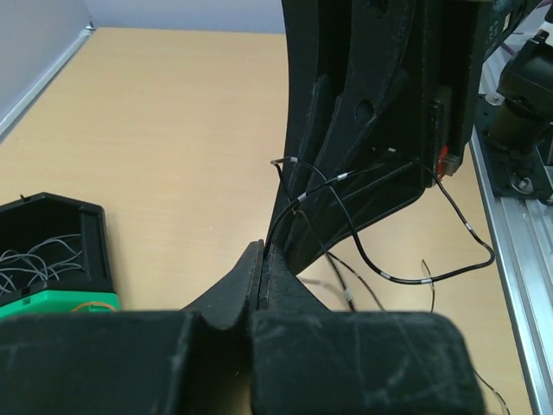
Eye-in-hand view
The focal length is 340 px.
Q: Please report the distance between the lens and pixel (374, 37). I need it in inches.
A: 4.3 in.
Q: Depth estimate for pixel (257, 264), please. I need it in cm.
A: 11.2 cm.
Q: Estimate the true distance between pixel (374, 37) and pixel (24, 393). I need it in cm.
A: 11.9 cm.
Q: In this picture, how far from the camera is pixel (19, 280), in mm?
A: 369 mm.
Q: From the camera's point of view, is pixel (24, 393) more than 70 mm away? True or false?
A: False.
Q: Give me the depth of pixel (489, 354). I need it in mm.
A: 325 mm.
